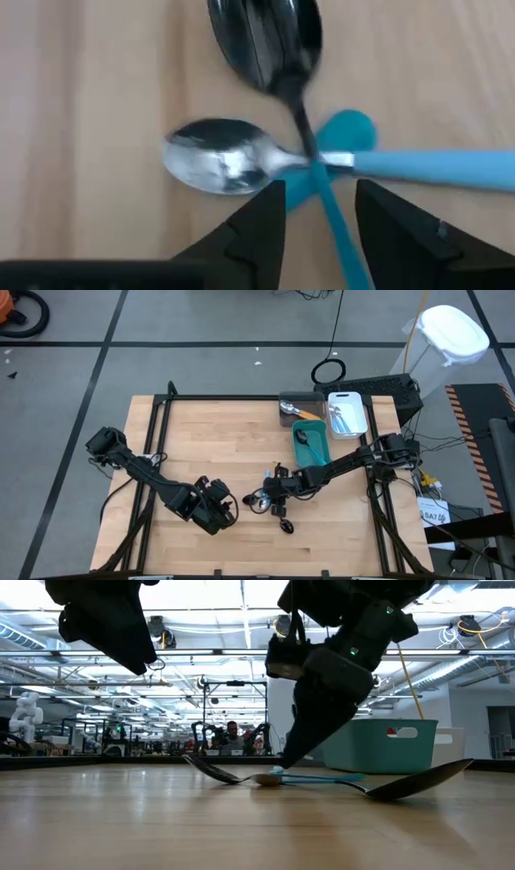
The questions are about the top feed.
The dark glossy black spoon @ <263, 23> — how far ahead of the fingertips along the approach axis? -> The dark glossy black spoon @ <263, 23>: 3.2 centimetres.
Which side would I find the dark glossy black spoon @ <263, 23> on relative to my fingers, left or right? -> I'm going with left.
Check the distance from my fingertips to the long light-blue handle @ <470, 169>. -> roughly 5.5 centimetres
